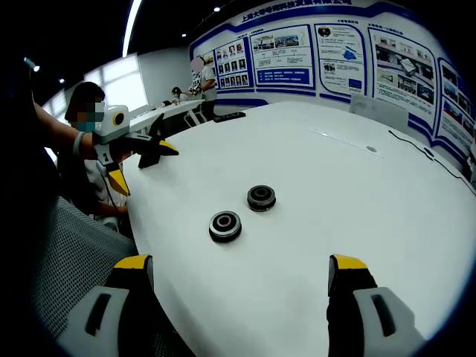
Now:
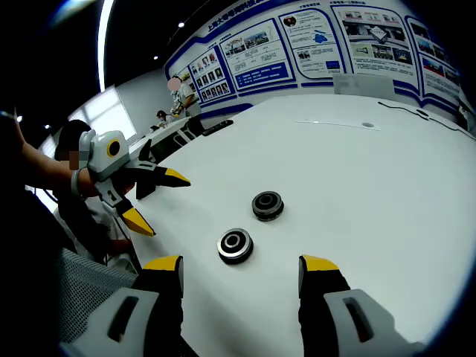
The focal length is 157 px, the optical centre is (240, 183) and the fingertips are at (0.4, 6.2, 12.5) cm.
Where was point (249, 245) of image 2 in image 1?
[238, 228]
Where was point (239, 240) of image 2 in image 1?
[230, 222]
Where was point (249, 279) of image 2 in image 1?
[232, 258]
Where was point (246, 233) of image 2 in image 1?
[237, 217]
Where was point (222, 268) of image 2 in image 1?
[210, 243]
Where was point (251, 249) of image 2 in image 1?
[239, 232]
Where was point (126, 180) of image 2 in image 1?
[125, 149]
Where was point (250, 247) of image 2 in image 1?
[238, 230]
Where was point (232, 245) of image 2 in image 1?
[223, 225]
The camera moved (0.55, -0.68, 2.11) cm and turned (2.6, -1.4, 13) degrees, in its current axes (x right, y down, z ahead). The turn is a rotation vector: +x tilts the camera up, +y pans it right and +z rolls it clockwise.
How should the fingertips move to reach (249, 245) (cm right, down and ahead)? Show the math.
In image 1: (238, 228)
Lens distortion: too large to triangulate
Depth by eye ≈ 16.8 cm
Right of the camera ≈ 1.0 cm
Down from the camera ≈ 7.1 cm
Offset = (right, down, depth) - fingertips = (1.0, 7.1, 16.8) - (0.4, 6.2, 12.5) = (0.6, 0.9, 4.3) cm
Is that point where the fingertips would close? no
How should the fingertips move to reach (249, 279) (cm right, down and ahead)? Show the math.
In image 1: (232, 258)
Lens distortion: too large to triangulate
Depth by eye ≈ 14.9 cm
Right of the camera ≈ 0.9 cm
Down from the camera ≈ 10.5 cm
Offset = (right, down, depth) - fingertips = (0.9, 10.5, 14.9) - (0.4, 6.2, 12.5) = (0.5, 4.3, 2.4) cm
Is that point where the fingertips would close? no
